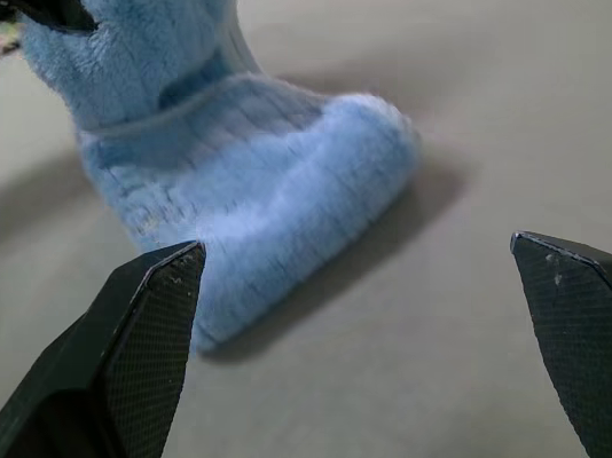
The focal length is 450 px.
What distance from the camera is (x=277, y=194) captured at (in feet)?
0.596

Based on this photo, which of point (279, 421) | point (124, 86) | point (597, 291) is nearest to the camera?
point (597, 291)

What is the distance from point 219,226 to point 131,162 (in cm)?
7.3

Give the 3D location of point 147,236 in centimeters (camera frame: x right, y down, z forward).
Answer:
(-6.9, 0.3, 19.9)

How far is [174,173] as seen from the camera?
0.707 feet

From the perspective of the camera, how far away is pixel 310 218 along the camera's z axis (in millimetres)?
170

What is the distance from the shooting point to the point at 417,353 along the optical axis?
14.4cm

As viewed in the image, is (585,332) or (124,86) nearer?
(585,332)

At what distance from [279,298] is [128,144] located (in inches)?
4.60

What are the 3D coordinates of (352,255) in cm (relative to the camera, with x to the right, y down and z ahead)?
(1.8, 1.1, 17.8)

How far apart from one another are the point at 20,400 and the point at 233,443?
0.107m

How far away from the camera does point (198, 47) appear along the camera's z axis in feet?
0.710

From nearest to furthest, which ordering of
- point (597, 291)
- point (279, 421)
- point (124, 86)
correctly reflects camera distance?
point (597, 291) → point (279, 421) → point (124, 86)

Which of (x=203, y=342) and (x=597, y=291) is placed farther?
(x=203, y=342)

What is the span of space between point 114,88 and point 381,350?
0.162 meters

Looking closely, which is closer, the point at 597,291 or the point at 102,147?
the point at 597,291

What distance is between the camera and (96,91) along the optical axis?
202 millimetres

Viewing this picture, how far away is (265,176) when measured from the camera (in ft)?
0.638

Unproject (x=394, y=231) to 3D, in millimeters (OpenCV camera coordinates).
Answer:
(35, 1, 177)

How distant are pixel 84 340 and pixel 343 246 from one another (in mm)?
123

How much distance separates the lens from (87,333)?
0.208ft

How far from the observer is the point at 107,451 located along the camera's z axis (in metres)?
0.061
